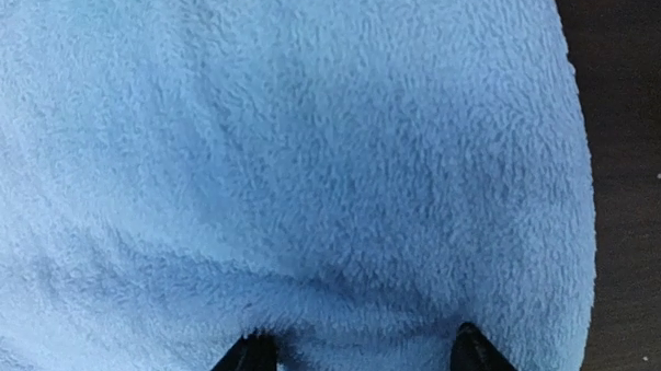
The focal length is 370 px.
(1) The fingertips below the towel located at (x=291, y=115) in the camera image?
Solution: yes
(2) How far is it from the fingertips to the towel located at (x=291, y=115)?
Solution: 6.4 cm
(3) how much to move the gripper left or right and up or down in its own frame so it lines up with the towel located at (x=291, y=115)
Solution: left: 1.6 cm / up: 6.0 cm
